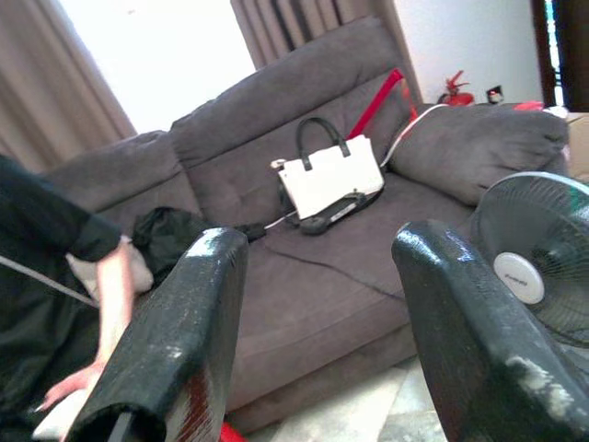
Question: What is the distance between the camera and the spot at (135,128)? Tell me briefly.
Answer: 1.579 m, roughly.

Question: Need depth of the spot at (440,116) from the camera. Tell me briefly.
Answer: Somewhere near 1.133 m.

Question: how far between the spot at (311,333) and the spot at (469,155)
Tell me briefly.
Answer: Roughly 0.573 m in a straight line.

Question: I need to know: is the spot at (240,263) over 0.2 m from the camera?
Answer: nope

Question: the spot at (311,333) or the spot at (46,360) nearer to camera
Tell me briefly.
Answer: The spot at (46,360), I think.

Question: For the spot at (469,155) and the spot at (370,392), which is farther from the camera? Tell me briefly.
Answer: The farther one is the spot at (370,392).

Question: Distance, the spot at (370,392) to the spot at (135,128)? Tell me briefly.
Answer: It comes to 1.350 m.

